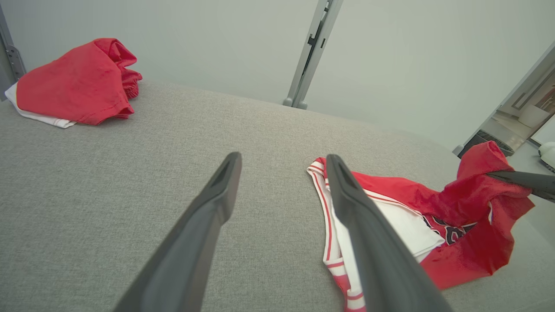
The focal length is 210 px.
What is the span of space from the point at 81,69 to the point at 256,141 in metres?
0.28

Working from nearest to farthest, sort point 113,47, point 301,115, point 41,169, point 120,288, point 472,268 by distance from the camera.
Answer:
point 120,288 → point 41,169 → point 472,268 → point 113,47 → point 301,115

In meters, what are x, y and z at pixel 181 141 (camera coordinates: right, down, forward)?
(-0.145, -0.012, 0.321)

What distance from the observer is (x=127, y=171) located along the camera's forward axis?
25.7cm

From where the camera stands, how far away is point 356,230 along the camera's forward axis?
74 mm

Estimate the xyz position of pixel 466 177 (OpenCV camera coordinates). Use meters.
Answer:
(0.280, 0.043, 0.301)

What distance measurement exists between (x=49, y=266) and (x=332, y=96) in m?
0.96

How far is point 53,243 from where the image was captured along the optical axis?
183mm

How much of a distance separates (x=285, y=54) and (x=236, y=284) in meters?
0.79

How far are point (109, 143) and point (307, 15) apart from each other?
73.3cm

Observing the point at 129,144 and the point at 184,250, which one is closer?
the point at 184,250

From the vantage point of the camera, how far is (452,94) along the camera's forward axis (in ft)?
3.22

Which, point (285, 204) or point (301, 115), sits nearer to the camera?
point (285, 204)

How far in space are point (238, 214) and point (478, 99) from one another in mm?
1331

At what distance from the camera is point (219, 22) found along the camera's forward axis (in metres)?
0.71

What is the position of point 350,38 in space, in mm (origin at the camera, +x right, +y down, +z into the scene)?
(284, -425, 804)

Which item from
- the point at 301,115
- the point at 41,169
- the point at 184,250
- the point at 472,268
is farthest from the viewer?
the point at 301,115

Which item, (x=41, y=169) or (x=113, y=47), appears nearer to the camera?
(x=41, y=169)

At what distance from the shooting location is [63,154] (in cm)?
25.1

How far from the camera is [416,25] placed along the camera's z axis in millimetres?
792

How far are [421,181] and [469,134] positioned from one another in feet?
3.52

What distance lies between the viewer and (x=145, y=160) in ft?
0.91

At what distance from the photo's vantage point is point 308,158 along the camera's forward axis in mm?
375
